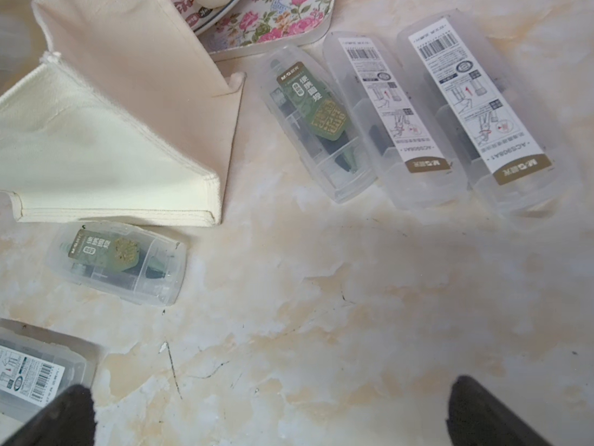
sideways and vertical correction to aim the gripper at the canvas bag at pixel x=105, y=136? Shift it 0.096 m to the left and 0.023 m up.
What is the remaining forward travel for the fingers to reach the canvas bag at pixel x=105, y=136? About 0.137 m, forward only.
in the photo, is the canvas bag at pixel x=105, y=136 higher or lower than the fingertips In the photo, the canvas bag at pixel x=105, y=136 appears higher than the fingertips.
